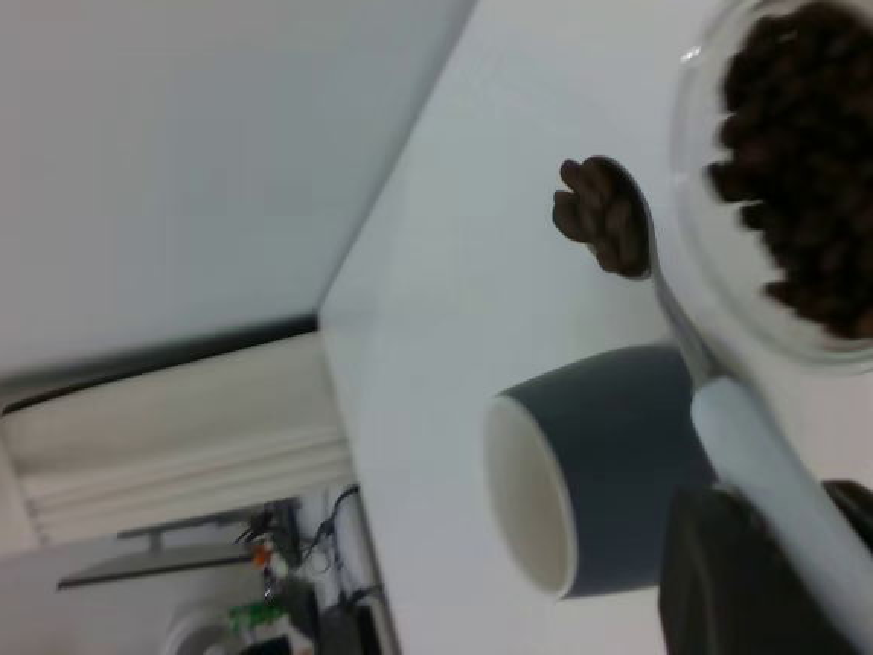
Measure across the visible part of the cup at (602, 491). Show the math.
Real size ≈ 8.3 cm
Opposite edges: (571, 364), (627, 589)
Size in the image = √((627 - 571)² + (589 - 364)²) = 232 px
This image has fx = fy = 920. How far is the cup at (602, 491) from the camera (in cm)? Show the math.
Distance = focal length × real size / size in the image = 920 × 8.3 / 232 = 32.9 cm
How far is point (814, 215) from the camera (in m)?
0.207
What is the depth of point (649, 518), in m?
0.321
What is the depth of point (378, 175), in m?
0.714
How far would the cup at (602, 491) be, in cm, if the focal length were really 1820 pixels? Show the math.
Distance = focal length × real size / size in the image = 1820 × 8.3 / 232 = 65.1 cm
